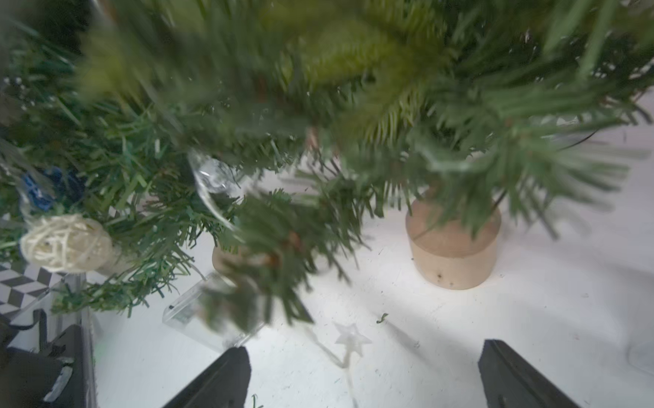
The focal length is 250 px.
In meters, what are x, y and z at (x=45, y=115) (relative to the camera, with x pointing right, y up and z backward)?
(-0.134, 0.039, -0.127)

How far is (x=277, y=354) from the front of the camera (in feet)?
0.76

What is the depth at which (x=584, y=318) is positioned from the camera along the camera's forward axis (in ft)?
0.56

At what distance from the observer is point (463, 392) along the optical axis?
6.55 inches

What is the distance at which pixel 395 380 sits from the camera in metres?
0.19

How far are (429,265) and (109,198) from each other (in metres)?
0.23

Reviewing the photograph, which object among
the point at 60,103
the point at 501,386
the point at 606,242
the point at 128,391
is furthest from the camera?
the point at 128,391

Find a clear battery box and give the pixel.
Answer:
[187,311]

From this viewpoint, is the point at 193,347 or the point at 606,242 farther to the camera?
the point at 193,347

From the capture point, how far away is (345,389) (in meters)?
0.19

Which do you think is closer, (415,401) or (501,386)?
(501,386)

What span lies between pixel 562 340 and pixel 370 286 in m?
0.15

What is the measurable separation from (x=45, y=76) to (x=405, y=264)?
0.27 metres

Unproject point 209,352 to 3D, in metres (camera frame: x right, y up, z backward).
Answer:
(-0.120, -0.143, -0.258)

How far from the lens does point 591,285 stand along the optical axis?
18.3cm

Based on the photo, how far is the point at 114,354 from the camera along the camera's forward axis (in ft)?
0.99

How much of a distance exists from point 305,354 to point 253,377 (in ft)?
0.17

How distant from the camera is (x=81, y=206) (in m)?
0.13
